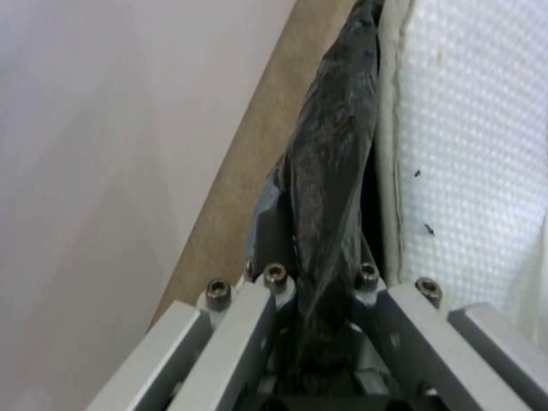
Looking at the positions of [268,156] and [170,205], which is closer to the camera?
[170,205]

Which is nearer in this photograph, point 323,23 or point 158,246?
point 158,246

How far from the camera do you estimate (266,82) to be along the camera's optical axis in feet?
2.59

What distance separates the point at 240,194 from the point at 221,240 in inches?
3.58

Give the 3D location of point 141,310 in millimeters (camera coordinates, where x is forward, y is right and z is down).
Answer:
(495, -226, 134)

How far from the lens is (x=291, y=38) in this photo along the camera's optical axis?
0.89m

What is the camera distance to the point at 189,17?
0.40 m

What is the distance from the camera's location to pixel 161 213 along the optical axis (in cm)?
47.7

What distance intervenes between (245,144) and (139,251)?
1.069 feet

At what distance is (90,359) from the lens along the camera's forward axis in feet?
1.36

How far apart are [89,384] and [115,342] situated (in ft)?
0.17

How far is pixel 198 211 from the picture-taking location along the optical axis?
0.60 m

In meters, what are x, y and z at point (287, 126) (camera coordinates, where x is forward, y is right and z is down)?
(0.728, 0.035, -0.150)

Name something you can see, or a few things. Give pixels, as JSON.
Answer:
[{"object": "black bag", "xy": [329, 189]}]

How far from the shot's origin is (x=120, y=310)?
0.45 metres

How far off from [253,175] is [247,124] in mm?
118

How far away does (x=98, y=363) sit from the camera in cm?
43.2
